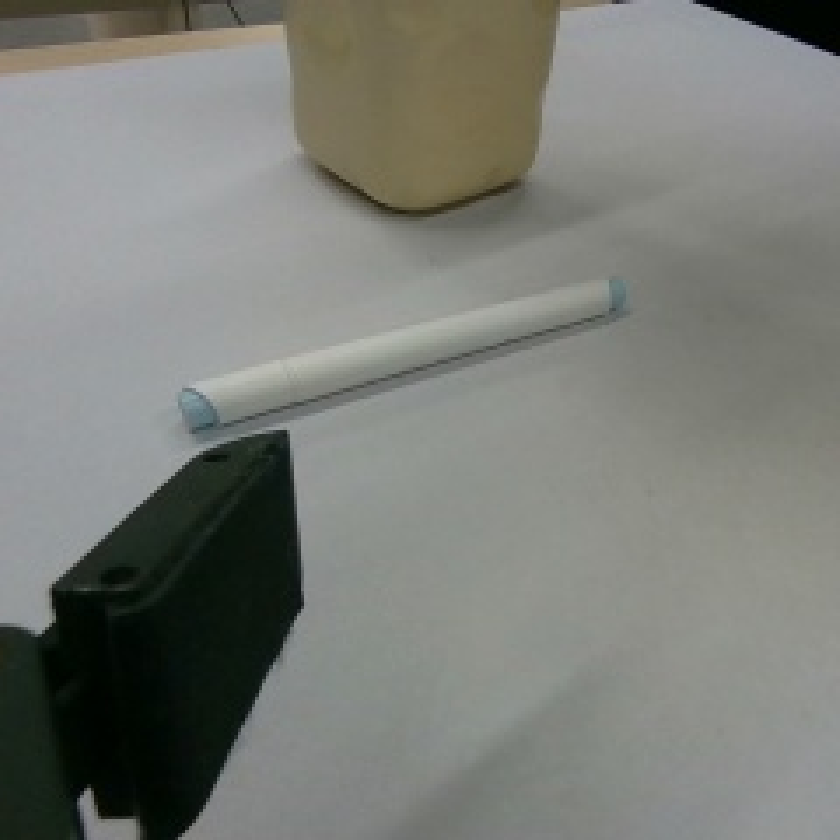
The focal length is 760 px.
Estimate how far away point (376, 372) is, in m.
0.218
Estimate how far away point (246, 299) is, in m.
0.247
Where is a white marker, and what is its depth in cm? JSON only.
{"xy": [292, 379], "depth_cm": 20.6}
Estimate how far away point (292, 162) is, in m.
0.323
